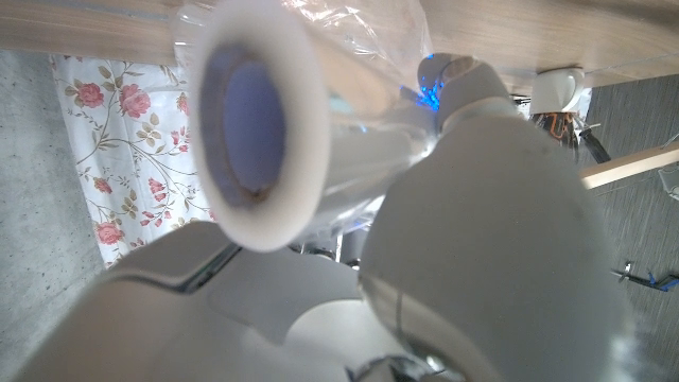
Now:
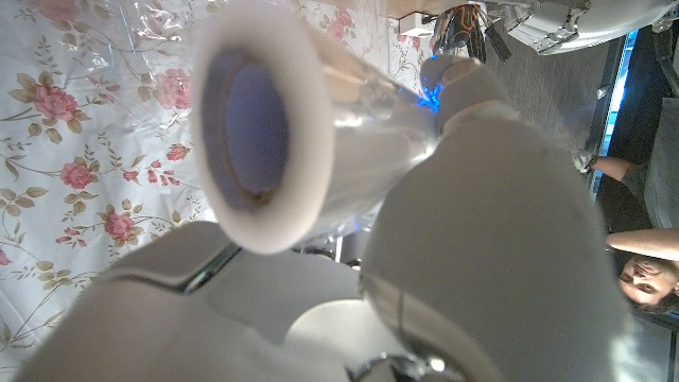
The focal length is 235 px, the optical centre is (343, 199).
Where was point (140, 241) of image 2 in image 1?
hidden
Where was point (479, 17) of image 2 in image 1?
[572, 122]
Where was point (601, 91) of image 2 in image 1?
out of view
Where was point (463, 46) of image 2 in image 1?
hidden
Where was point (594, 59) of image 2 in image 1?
out of view
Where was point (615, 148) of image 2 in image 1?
out of view
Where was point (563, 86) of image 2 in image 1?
out of view
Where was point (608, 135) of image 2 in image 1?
out of view
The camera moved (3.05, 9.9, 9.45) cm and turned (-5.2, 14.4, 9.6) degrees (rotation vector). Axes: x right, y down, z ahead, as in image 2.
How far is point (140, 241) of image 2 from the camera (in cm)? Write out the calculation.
Match in image 1: hidden, so can't triangulate
Depth by eye ≈ 56.0 cm
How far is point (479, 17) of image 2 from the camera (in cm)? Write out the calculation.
Match in image 1: (572, 122)
Lens distortion: small, but non-square pixels can throw off triangulation
Depth by eye ≈ 55.9 cm
